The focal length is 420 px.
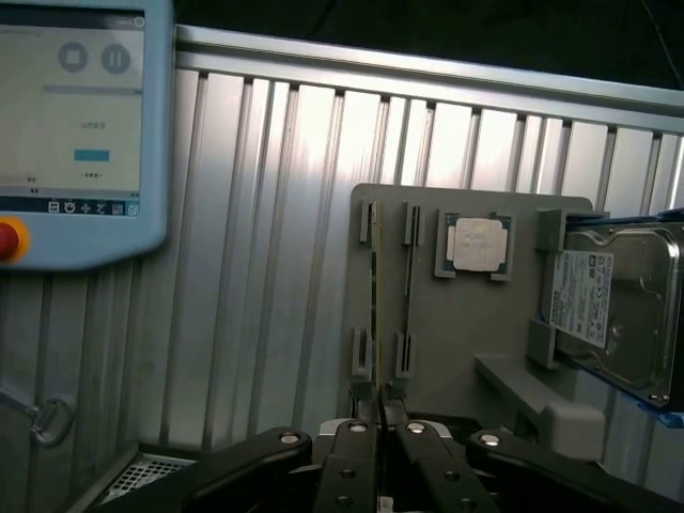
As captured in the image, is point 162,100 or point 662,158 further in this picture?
point 662,158

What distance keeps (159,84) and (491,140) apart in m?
0.279

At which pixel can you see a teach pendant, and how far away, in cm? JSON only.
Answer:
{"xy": [75, 127], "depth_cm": 33.6}

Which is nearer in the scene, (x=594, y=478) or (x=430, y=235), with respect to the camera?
(x=594, y=478)

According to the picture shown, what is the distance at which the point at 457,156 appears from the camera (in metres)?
0.364

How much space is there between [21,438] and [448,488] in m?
0.450

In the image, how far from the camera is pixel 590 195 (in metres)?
0.365

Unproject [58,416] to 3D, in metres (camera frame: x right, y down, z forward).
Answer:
(-0.256, 0.140, 0.376)

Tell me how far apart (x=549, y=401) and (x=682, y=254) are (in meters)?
0.113

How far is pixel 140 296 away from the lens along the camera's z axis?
1.223 ft

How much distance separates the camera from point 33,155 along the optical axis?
33.6cm

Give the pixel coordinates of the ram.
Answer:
(375, 310)

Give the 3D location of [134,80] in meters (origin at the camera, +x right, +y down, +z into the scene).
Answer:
(-0.166, -0.145, 0.335)

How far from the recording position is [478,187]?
1.196 ft

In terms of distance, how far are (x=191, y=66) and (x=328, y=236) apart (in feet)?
0.623

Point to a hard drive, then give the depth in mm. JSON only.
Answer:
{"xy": [612, 306], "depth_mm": 263}

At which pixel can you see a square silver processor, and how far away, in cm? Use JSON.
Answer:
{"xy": [475, 245], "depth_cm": 34.8}

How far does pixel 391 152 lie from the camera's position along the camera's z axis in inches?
14.38

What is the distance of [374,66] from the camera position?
0.360m

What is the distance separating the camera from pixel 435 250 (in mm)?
359

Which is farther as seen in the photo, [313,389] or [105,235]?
[313,389]
